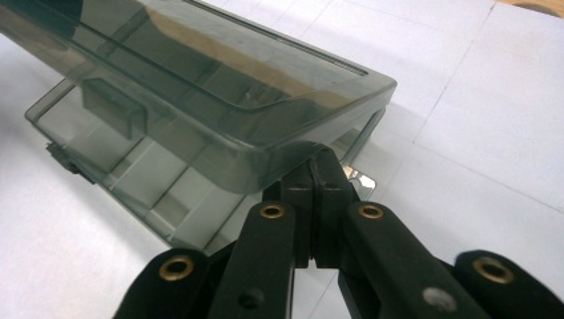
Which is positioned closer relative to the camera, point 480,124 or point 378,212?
point 378,212

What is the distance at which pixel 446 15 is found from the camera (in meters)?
0.23

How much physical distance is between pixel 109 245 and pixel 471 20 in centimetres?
31.2

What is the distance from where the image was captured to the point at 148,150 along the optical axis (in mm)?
164

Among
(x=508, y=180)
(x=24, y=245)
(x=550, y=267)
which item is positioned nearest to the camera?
(x=550, y=267)

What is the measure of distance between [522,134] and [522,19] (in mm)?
104

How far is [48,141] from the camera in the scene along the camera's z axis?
0.760ft

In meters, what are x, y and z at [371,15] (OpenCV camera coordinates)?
(0.076, -0.122, 0.243)

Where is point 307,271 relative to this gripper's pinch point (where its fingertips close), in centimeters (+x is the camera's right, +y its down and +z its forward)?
(0.6, 5.8, 5.2)

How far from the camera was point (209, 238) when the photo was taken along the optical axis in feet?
0.57

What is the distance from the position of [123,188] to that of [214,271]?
12.5cm

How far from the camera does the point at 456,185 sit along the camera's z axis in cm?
17.4

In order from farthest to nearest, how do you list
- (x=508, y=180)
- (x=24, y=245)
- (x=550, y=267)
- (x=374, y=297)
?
(x=24, y=245) → (x=508, y=180) → (x=550, y=267) → (x=374, y=297)

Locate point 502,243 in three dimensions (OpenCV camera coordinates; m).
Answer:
(0.121, 0.047, 0.157)

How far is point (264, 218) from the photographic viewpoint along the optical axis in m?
0.07

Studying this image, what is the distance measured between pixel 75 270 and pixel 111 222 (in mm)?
35

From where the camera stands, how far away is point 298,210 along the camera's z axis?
8.2 centimetres

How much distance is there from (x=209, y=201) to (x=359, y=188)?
8.0 cm

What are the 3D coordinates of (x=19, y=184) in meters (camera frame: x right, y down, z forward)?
(-0.199, 0.019, 0.217)

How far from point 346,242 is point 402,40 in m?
0.21

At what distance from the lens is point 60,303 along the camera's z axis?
0.18 m

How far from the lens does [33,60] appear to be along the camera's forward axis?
0.909 feet

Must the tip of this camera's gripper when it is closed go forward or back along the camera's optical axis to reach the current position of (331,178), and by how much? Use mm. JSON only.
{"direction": "back", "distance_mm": 28}

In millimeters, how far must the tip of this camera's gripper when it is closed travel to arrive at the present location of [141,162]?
103

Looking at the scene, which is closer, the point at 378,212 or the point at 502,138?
the point at 378,212

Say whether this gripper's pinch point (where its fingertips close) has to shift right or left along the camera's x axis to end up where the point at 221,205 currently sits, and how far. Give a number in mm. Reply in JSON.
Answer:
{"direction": "left", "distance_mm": 44}
